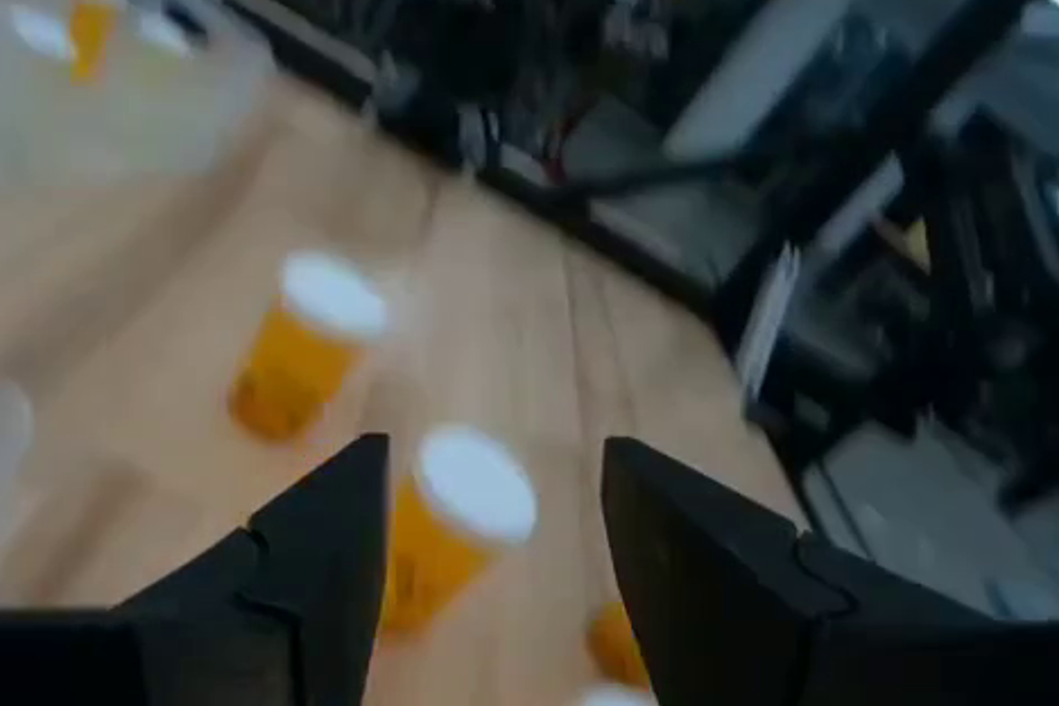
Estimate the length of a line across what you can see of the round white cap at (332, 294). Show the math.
Real size ≈ 4.6 cm
Endpoints: (283, 270), (386, 321)
Apparent size = sqrt((386 - 283)^2 + (321 - 270)^2) = 115 px
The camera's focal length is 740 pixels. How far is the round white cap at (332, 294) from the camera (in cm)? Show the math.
Depth = focal length * real size / apparent size = 740 * 4.6 / 115 = 29.6 cm
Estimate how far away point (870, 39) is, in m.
3.903
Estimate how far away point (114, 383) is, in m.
0.288
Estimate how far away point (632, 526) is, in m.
0.091
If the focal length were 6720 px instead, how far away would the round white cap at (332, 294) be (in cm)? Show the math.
Depth = focal length * real size / apparent size = 6720 * 4.6 / 115 = 268.8 cm
